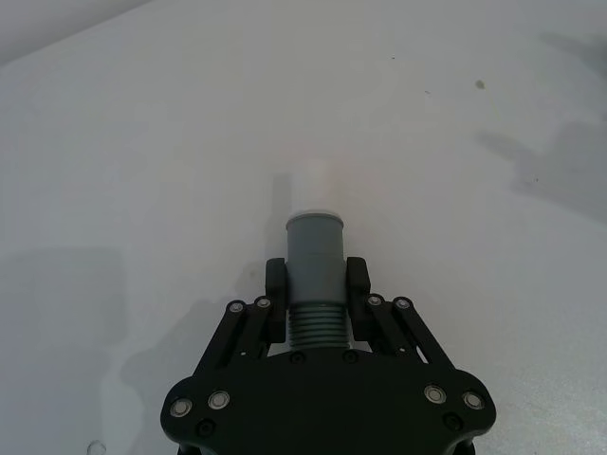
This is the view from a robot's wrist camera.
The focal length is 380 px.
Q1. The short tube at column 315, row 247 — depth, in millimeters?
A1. 173 mm

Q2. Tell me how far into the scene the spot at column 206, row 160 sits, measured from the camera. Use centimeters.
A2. 23.2 cm

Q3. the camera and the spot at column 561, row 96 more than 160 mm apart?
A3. Yep

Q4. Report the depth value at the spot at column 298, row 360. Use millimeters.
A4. 123 mm

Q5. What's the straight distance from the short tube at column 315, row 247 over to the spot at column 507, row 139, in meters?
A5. 0.140 m

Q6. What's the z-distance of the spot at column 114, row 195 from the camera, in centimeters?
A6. 22.5 cm

